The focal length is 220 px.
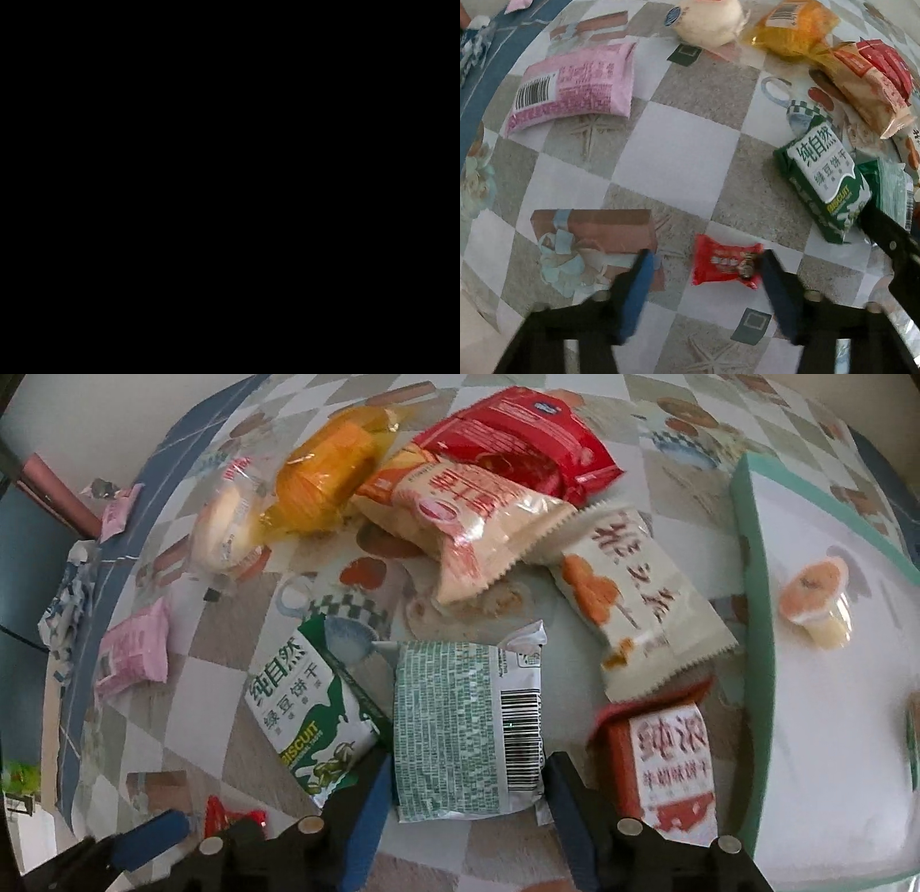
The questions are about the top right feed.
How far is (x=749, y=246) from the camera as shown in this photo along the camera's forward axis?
125mm

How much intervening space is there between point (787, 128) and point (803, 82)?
52 millimetres

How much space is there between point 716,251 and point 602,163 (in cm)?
8.9

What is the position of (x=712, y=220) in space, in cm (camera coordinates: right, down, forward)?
(1.3, 2.0, 12.8)

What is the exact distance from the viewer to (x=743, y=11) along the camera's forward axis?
122mm

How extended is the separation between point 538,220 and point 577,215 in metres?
0.04

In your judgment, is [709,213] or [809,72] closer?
[709,213]

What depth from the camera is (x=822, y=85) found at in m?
0.15

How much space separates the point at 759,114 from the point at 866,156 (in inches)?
3.44

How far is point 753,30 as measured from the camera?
5.20 inches

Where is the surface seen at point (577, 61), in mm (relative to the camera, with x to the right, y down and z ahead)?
(-72, -80, 110)

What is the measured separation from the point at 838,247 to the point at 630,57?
0.20m

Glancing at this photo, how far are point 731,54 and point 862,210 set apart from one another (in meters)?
0.15

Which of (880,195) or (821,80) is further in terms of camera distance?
(821,80)

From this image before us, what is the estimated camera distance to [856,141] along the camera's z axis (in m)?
0.14

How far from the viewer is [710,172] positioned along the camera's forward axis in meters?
0.13

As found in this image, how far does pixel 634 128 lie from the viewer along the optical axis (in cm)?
13.8

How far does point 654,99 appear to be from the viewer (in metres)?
0.14

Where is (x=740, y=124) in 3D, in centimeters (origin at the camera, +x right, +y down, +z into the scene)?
(3.3, -4.2, 14.0)

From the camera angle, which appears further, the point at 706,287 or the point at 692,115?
the point at 692,115

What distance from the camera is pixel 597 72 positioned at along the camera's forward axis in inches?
4.39
